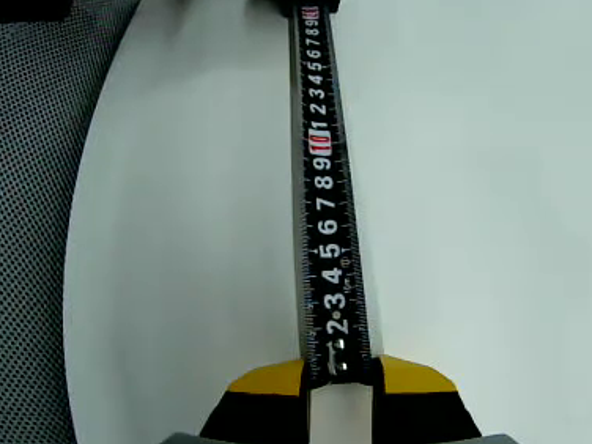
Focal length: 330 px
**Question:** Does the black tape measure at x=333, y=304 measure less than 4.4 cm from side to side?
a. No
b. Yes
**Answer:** b

